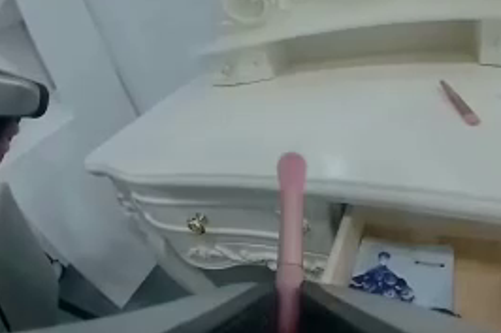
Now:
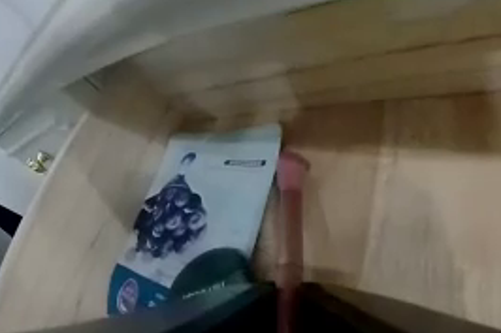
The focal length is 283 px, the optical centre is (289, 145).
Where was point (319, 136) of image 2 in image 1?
[469, 255]
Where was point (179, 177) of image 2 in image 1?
[382, 266]
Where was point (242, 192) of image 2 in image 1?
[432, 280]
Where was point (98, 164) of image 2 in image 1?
[346, 252]
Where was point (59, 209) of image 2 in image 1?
[334, 279]
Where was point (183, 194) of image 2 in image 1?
[391, 277]
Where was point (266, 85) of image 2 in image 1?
[443, 224]
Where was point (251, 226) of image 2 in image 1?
[444, 298]
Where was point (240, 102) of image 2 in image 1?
[418, 228]
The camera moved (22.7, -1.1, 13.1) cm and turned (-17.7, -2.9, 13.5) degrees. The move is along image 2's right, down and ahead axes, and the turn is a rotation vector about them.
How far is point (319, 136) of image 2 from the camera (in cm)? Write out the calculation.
Match in image 1: (469, 255)
Lens distortion: too large to triangulate
Depth by eye ≈ 16.9 cm
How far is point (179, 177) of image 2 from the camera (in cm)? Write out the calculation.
Match in image 1: (382, 266)
Lens distortion: too large to triangulate
Depth by eye ≈ 20.2 cm
